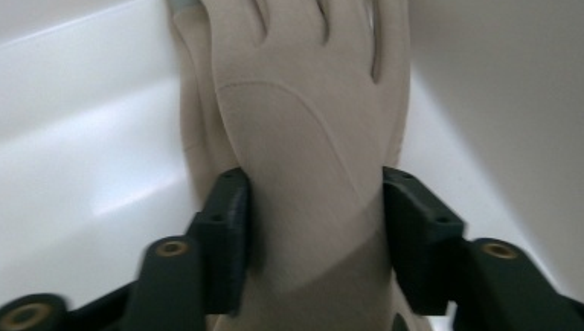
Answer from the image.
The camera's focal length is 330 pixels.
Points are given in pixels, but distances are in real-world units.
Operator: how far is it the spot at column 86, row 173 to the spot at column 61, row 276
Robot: approx. 0.046 m
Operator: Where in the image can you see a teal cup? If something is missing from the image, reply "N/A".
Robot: N/A
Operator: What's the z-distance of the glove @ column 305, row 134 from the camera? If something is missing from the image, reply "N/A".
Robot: approx. 0.099 m
